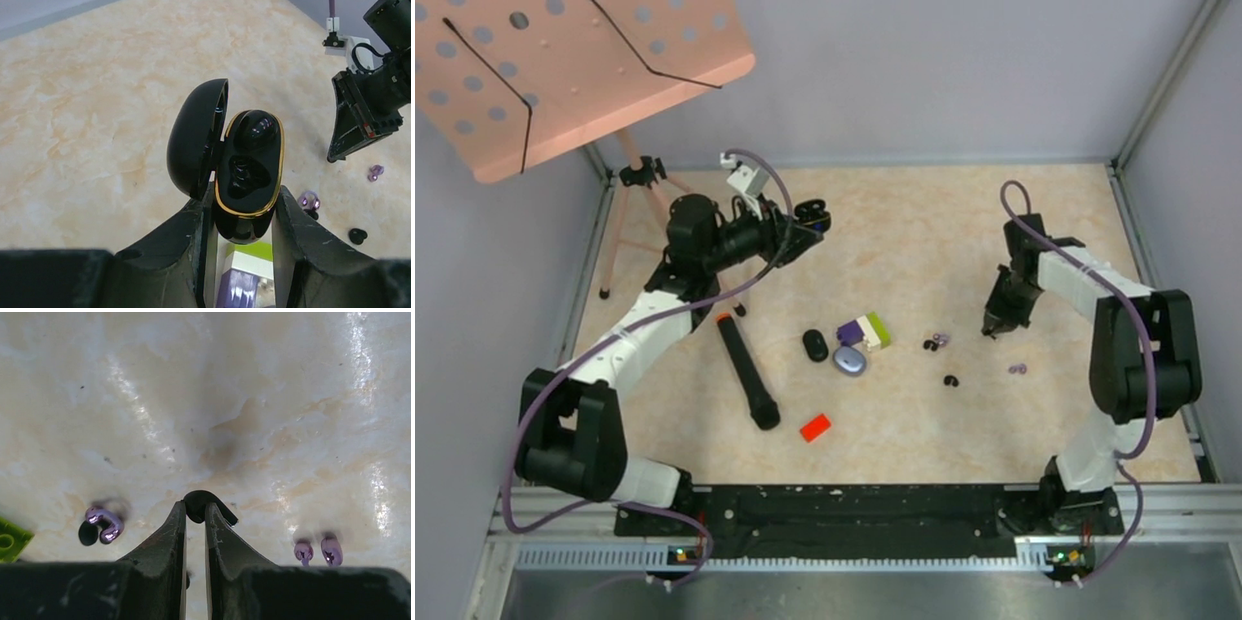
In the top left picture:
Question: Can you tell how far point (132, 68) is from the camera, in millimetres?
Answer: 498 millimetres

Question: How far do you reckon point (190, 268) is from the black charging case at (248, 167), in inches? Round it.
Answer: 2 inches

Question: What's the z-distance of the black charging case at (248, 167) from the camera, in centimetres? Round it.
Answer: 12 centimetres

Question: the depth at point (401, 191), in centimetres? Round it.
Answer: 51 centimetres

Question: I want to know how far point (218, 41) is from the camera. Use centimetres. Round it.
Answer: 59 centimetres

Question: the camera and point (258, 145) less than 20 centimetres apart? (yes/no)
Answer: yes

